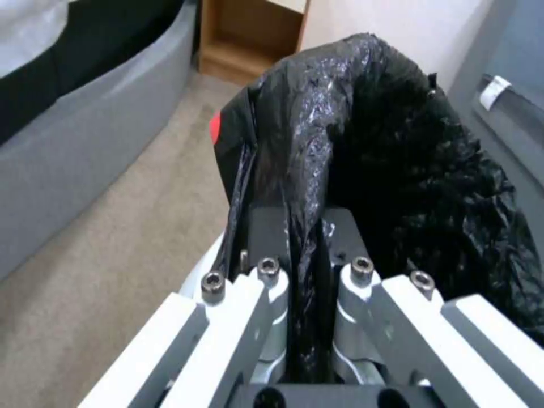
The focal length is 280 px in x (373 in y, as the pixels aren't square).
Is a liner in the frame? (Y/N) Y.
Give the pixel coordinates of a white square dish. Not found.
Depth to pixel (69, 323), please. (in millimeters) 463 millimeters.
